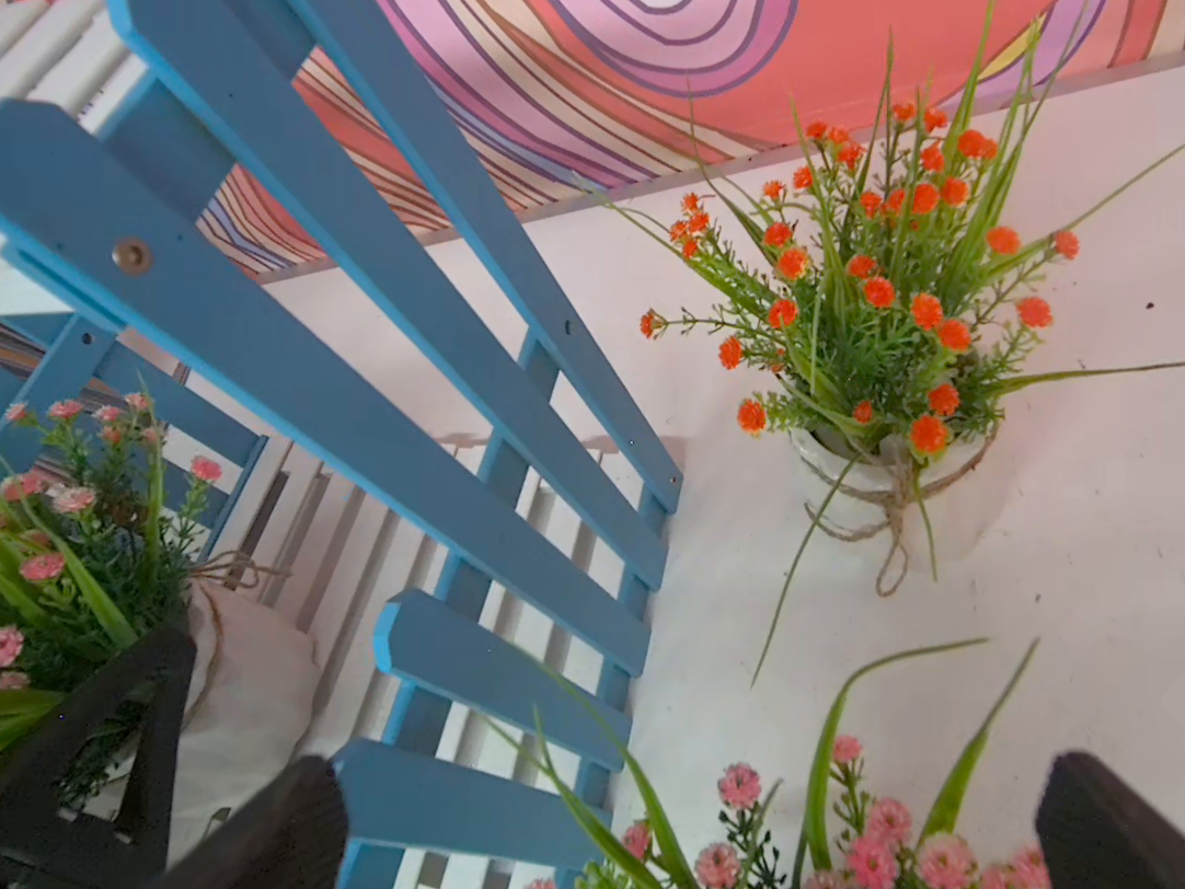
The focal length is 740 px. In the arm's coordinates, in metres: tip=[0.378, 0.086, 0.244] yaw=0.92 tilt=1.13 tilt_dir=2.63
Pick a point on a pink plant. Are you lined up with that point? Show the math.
Pink plant: at (0, 647)
Spot straight below the gripper: (814, 868)
Offset right in the image ≈ -0.273 m
Offset up in the image ≈ 0.062 m
Image right, in the arm's axes = (cos(yaw), sin(yaw)) = (cos(0.92), sin(0.92)) = (0.606, 0.796)
Image up, in the arm's axes = (-sin(yaw), cos(yaw)) = (-0.796, 0.606)
Move = offset right * image right + offset up * image up = -0.273 * (0.606, 0.796) + 0.062 * (-0.796, 0.606) = (-0.215, -0.180) m
New position = tip + move = (0.378, 0.086) + (-0.215, -0.180) = (0.163, -0.094) m
Distance to move = sqrt((-0.215)^2 + (-0.180)^2) = 0.280 m
Lined up (within 0.02 m)? 0.280 >= 0.02, so no
